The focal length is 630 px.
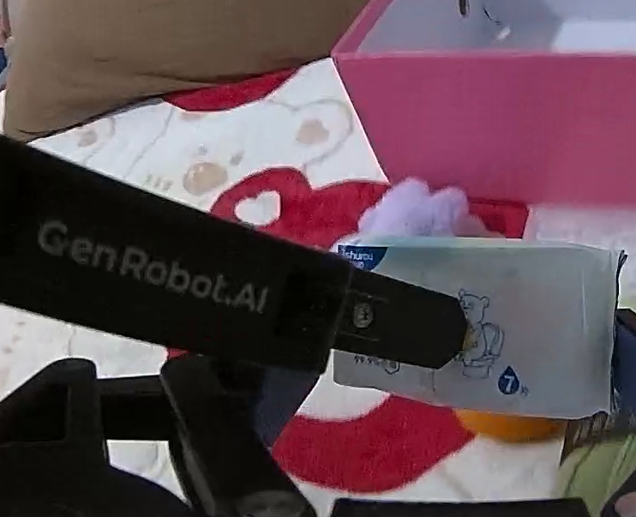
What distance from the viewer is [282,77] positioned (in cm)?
57.5

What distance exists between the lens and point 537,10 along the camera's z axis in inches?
18.39

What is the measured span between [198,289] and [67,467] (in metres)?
0.032

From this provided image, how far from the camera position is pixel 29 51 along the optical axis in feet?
2.250

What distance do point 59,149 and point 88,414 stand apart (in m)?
0.654

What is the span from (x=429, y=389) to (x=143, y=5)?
58.1 centimetres

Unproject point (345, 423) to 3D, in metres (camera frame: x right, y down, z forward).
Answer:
(0.012, 0.083, 0.314)

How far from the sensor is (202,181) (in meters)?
0.517

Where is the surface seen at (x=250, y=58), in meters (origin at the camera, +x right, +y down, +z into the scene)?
(-0.068, -0.186, 0.583)

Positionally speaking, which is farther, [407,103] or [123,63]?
[123,63]

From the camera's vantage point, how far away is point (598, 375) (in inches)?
4.74

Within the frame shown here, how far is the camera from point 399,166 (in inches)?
15.60

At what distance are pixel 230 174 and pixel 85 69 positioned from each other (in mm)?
271

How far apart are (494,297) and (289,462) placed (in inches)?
8.11

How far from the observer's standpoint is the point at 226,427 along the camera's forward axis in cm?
8.2

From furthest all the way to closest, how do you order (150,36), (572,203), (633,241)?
(150,36), (572,203), (633,241)

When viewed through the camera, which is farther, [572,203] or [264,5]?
[264,5]

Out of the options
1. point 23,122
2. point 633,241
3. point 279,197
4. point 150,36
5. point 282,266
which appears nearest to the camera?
point 282,266

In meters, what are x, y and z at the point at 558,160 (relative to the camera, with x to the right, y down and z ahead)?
(0.129, -0.052, 0.322)

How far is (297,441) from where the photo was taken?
314 mm

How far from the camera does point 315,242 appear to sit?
41.3 cm

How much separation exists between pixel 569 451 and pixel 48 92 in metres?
0.668
